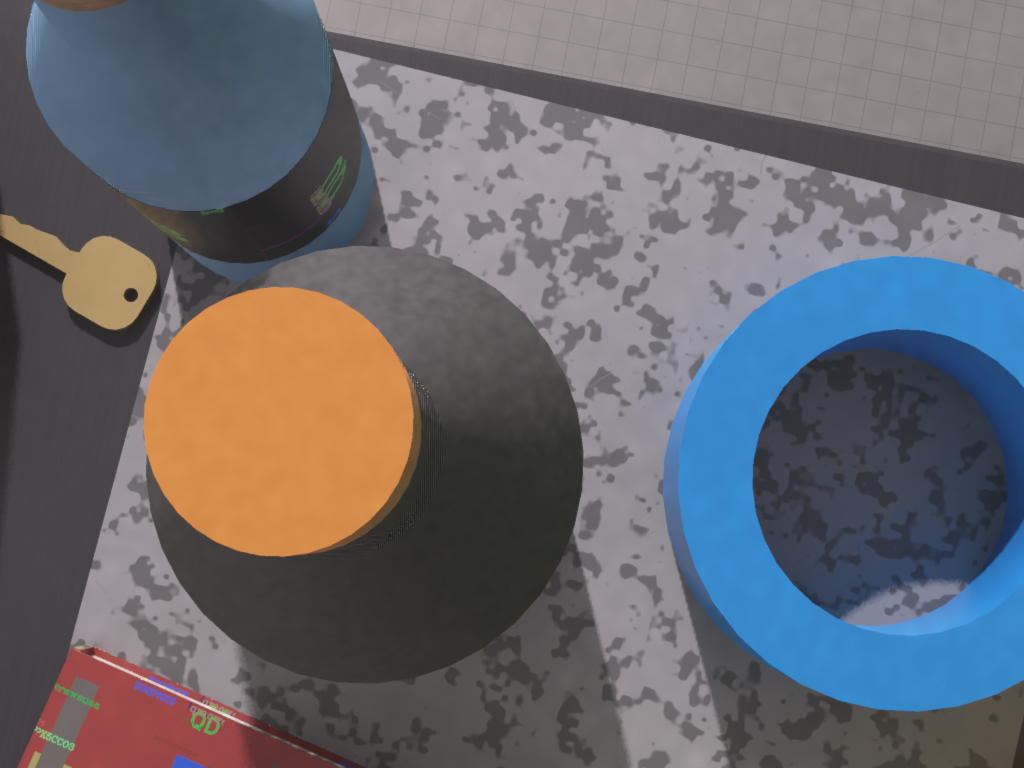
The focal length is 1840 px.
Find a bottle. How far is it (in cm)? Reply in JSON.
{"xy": [338, 448], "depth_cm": 20.4}
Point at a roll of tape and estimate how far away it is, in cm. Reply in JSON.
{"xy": [718, 496], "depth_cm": 45.6}
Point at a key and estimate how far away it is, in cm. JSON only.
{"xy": [93, 273], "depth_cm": 50.6}
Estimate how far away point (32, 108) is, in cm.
51.4
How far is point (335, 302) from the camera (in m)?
0.205
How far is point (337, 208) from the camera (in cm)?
46.3
